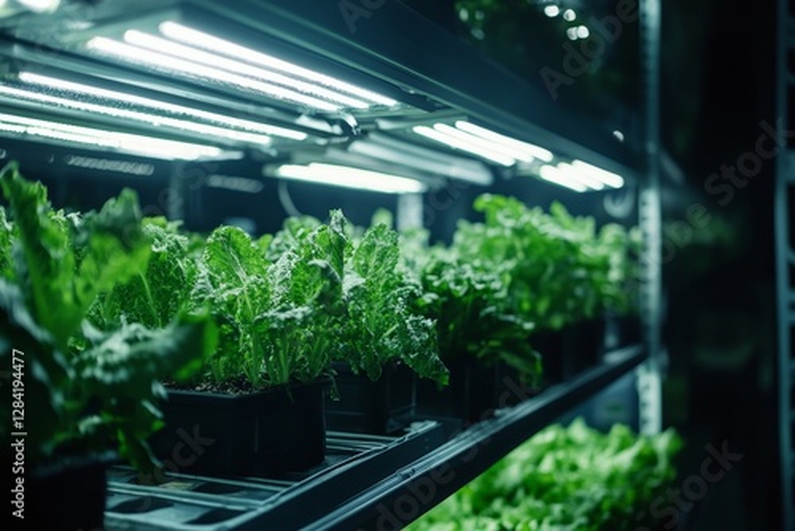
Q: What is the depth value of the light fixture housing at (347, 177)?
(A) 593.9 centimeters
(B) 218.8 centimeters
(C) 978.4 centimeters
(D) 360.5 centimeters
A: (B) 218.8 centimeters
